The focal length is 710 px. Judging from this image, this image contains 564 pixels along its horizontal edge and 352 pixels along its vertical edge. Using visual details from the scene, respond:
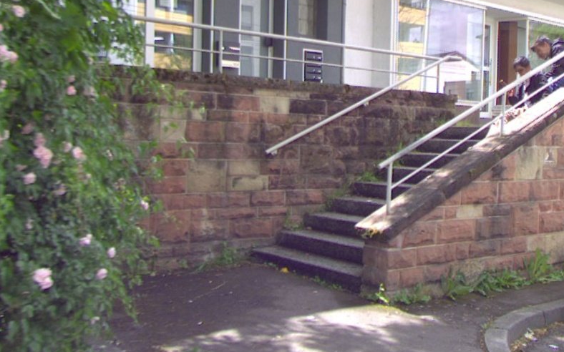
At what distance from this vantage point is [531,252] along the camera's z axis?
6709mm

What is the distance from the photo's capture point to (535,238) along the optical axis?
6754 mm

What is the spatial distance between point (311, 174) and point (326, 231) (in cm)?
78

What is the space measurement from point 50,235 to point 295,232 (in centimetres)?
422

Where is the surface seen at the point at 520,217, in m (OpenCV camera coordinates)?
(2.26, 0.38, 6.59)

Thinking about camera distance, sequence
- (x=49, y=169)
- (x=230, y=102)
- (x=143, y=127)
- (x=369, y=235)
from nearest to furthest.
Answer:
(x=49, y=169), (x=369, y=235), (x=143, y=127), (x=230, y=102)

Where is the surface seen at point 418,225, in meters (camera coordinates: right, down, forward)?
(1.11, 0.38, 5.71)

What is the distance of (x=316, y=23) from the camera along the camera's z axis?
12.7 metres

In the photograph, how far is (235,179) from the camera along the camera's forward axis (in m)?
7.11

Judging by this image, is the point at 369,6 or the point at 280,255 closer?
the point at 280,255

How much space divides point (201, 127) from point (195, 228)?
0.93 meters

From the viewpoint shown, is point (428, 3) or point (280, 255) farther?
point (428, 3)

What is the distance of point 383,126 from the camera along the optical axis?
27.0 feet

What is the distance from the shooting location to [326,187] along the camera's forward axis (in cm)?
782

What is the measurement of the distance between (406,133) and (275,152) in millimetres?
1966

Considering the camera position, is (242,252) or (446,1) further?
(446,1)

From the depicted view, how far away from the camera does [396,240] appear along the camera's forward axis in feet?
18.4

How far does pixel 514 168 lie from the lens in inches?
255

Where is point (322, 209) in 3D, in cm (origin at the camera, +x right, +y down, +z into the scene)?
(46, 35, 781)

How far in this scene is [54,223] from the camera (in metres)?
3.26

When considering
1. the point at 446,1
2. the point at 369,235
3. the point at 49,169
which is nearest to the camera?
the point at 49,169

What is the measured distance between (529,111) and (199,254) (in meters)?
3.55

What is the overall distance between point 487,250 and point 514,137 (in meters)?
1.05
